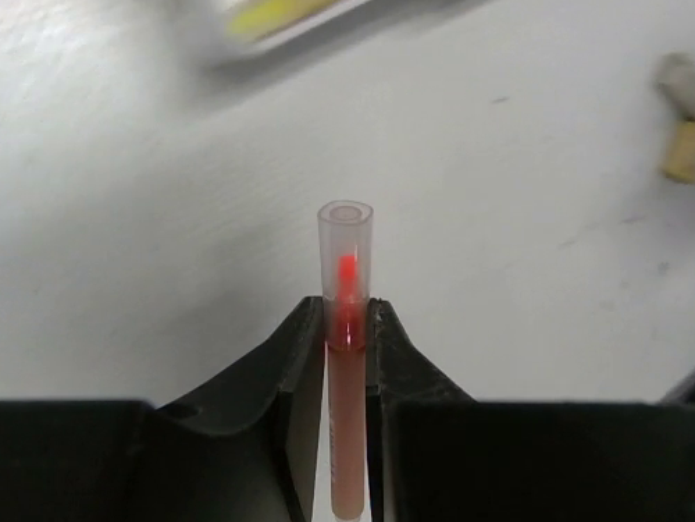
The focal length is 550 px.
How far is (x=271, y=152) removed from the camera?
219 millimetres

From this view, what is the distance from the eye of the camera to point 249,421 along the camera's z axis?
0.07 m

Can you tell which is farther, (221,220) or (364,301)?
(221,220)

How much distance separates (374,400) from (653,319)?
336mm

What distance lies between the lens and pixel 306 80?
218mm

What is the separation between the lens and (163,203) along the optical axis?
0.677 ft

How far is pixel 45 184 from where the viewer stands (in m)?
0.19

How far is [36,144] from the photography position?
0.18 meters

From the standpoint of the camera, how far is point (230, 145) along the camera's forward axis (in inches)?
8.34

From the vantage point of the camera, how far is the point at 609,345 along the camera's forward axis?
337 millimetres

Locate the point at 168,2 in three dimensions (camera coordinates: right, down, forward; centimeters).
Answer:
(-6.3, -9.1, 19.0)

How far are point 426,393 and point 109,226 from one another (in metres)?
0.16

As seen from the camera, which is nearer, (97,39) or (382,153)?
(97,39)

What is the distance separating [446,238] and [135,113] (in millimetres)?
148

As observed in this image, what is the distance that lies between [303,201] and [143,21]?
0.289ft

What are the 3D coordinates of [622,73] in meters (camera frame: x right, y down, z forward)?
(0.151, -0.103, 0.290)

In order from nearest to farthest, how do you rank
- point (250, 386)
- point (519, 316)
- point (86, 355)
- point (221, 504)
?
point (221, 504), point (250, 386), point (86, 355), point (519, 316)

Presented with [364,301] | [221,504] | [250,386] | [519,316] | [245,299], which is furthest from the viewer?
[519,316]

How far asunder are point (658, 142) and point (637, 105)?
0.101 feet

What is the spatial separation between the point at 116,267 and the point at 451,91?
0.16 m

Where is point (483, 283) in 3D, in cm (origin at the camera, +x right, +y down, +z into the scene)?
(7.0, 1.2, 28.2)

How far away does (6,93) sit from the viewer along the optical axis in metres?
0.18

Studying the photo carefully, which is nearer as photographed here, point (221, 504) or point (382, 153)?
point (221, 504)
